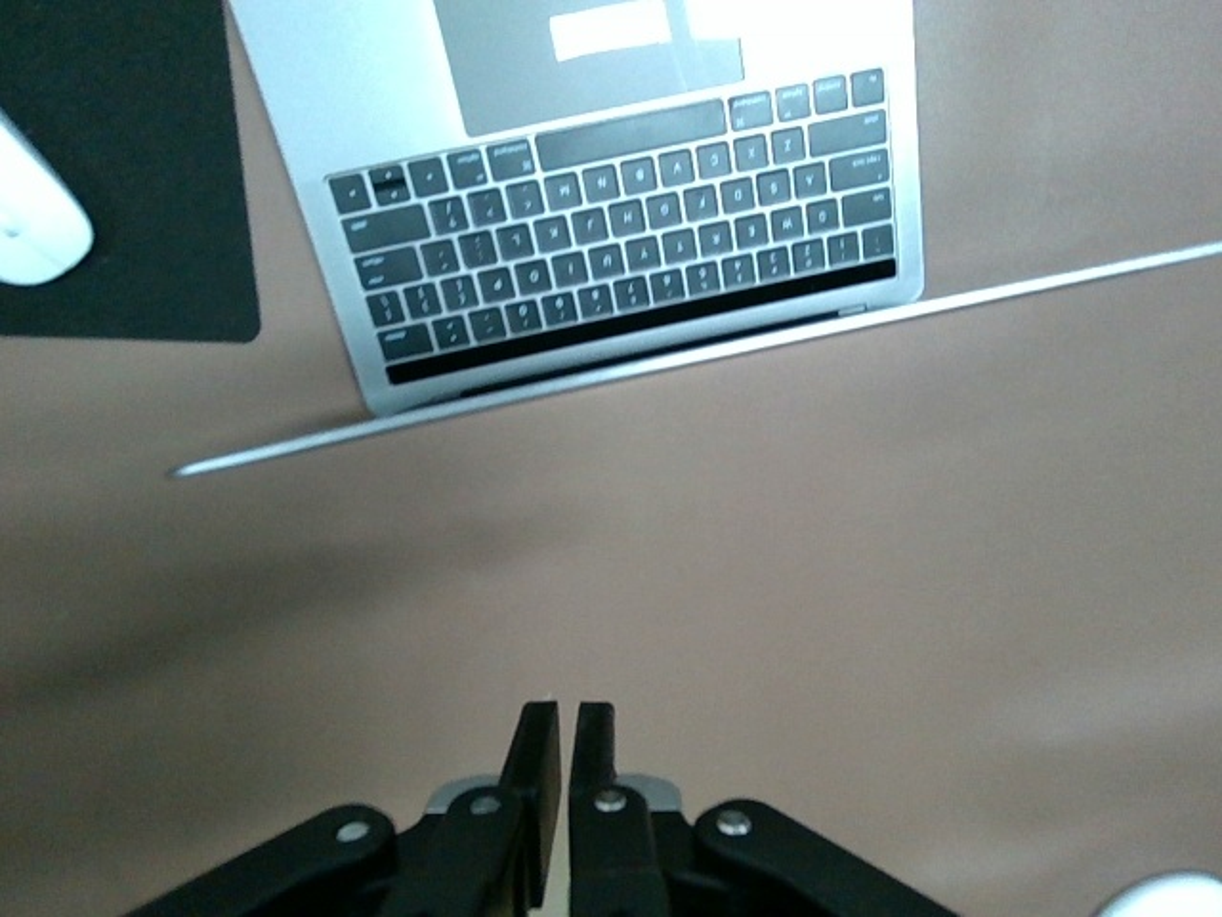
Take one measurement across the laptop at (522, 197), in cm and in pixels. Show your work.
Physical size ≈ 30.6 cm
Edges: (300, 207), (918, 180)
Apparent size = √((918 − 300)² + (207 − 180)²) = 619 px
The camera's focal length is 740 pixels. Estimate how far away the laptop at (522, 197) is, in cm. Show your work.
Distance = focal length × physical size / apparent size = 740 × 30.6 / 619 = 36.6 cm
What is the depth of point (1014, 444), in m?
0.441
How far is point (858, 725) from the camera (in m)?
0.504
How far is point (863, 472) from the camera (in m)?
0.436
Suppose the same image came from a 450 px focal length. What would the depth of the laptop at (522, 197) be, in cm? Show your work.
Distance = focal length × physical size / apparent size = 450 × 30.6 / 619 = 22.2 cm
